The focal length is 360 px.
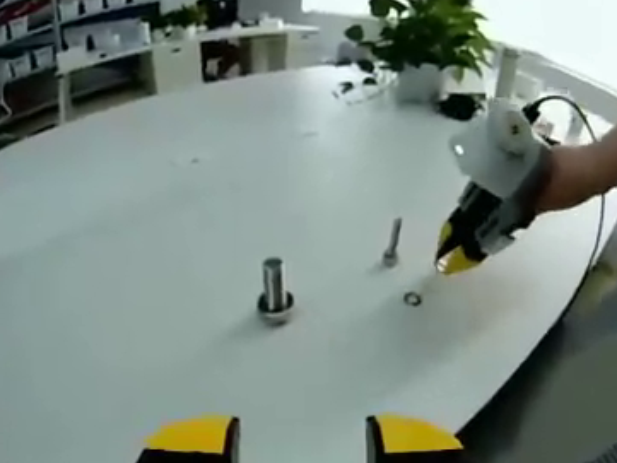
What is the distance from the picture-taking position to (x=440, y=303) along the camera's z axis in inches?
14.71

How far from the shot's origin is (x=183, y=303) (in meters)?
0.364

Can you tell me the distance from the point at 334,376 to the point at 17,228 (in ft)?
1.855

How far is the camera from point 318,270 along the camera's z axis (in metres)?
0.410

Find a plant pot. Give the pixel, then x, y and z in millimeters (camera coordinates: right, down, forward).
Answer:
(417, 81), at (320, -443, 965)

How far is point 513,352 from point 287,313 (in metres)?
0.239

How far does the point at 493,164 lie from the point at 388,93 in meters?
0.894

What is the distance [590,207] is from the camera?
576 mm

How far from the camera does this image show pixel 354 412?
0.272 meters

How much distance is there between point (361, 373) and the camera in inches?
11.93

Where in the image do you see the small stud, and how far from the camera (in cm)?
(392, 243), 40.4 cm

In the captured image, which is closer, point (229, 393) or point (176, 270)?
point (229, 393)

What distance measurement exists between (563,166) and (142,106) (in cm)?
105.5

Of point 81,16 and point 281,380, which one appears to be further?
point 81,16

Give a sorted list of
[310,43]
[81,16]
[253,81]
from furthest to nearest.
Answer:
[81,16]
[310,43]
[253,81]

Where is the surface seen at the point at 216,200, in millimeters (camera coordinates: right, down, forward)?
(-137, -47, 528)

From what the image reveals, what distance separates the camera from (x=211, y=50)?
3.625 meters

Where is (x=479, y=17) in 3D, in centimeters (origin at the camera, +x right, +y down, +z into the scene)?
(47.6, -60.2, 80.1)

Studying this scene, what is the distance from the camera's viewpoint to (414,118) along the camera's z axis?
87.2 centimetres
